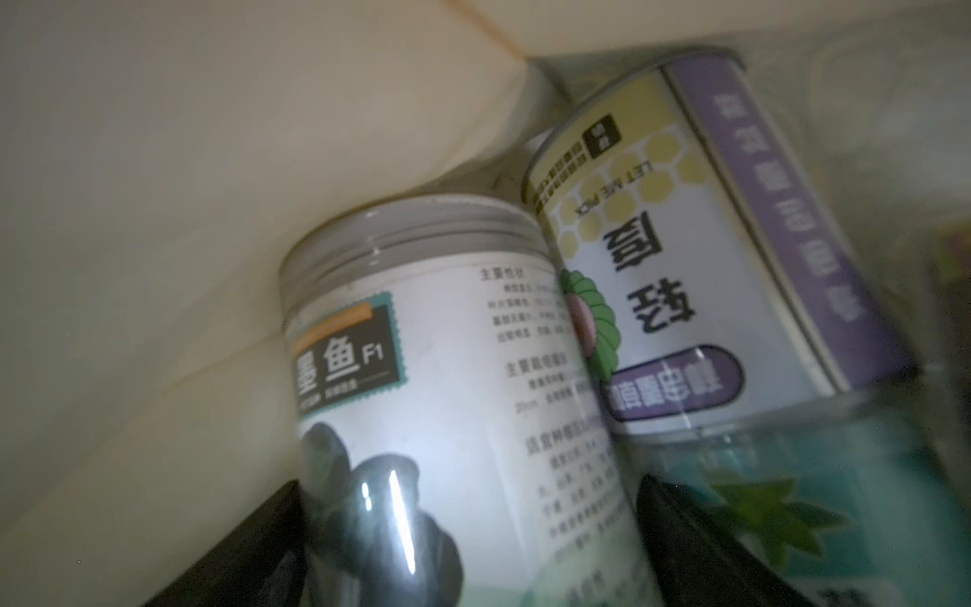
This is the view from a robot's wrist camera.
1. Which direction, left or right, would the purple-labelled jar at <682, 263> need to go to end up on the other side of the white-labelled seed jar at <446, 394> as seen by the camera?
left
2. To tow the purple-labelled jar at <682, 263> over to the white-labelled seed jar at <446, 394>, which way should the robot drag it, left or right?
left
